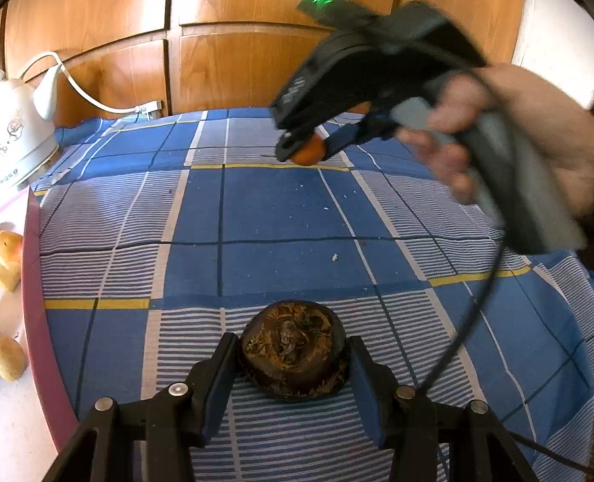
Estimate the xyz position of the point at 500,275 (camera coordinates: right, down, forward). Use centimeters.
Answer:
(19.1, 2.5, 18.7)

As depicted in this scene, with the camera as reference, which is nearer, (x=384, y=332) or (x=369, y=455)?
(x=369, y=455)

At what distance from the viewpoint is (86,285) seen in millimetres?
123

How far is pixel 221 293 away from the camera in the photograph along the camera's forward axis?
0.138m

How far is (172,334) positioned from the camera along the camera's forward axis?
4.50 inches

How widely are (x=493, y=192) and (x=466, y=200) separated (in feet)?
0.057

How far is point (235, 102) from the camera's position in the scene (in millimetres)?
417

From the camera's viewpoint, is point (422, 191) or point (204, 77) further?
point (204, 77)

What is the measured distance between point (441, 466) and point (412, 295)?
0.355ft

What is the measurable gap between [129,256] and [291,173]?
0.544 ft

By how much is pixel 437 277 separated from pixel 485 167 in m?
0.101

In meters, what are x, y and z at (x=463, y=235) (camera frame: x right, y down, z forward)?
(0.165, -0.010, 0.221)

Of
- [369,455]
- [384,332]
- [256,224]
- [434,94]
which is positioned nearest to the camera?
[369,455]

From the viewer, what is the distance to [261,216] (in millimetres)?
195

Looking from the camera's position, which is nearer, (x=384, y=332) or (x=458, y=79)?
(x=458, y=79)

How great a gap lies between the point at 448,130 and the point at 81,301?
0.222 m

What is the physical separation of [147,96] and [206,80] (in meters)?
0.110

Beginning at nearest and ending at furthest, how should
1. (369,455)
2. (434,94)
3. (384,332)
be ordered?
(369,455) < (434,94) < (384,332)

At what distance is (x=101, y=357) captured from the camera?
95 millimetres

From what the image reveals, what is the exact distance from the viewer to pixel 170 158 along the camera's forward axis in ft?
0.814

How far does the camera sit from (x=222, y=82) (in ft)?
1.256

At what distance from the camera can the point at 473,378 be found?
0.112 metres

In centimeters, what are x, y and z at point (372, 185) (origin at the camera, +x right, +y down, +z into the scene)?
(7.7, -5.8, 25.6)
